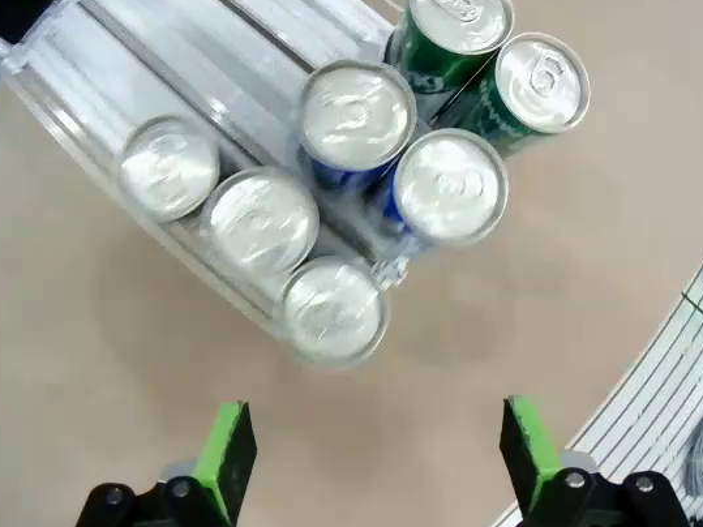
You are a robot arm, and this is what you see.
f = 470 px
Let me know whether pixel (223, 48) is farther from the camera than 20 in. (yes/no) no
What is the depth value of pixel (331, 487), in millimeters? Somewhere near 348 mm.
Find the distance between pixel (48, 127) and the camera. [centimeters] 31.8 cm from the camera.
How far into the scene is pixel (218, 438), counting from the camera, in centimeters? 12.1 cm, roughly.
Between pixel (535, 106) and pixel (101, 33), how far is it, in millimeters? It comes to 334 mm.
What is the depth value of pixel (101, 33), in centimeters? I'd say 31.5 cm.
